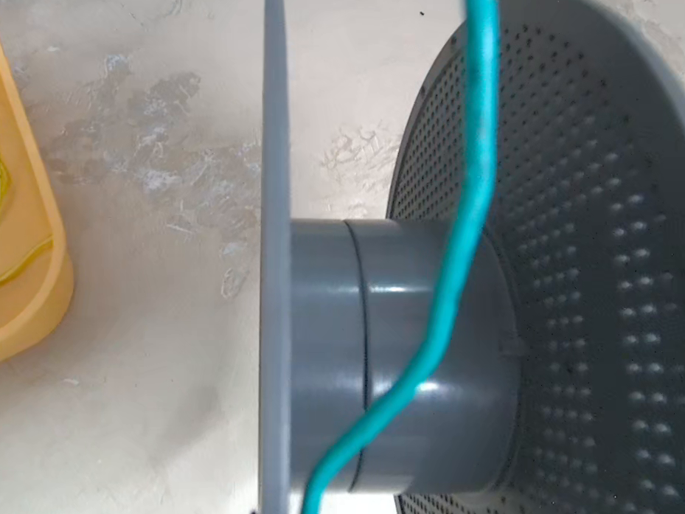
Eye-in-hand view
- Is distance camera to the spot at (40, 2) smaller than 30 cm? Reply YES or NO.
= NO
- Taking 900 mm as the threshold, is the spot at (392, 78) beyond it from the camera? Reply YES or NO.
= NO
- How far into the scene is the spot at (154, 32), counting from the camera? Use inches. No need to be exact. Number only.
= 15
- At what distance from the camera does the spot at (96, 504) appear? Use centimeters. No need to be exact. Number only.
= 27
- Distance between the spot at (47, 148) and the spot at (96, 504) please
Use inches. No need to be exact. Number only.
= 9
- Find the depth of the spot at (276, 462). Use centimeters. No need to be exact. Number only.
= 7
